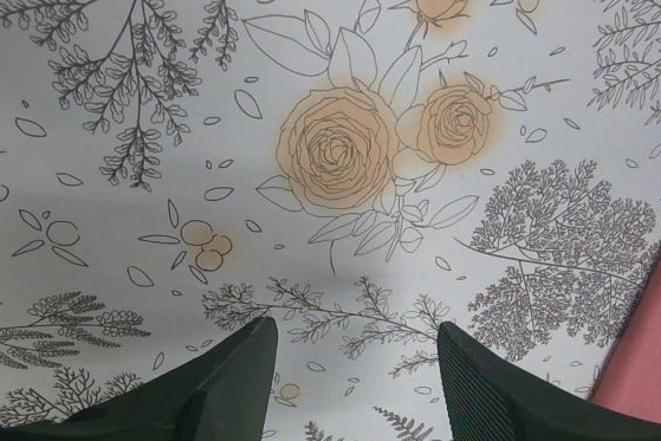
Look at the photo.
### Advance the TCP 1.2 inches along its approach direction: would it remain short of the printed rose at x=338, y=138? (Y/N)
Y

### Relative to my fingertips, how far to the side is the printed rose at x=338, y=138? I need it in inches.
left 0.2 inches

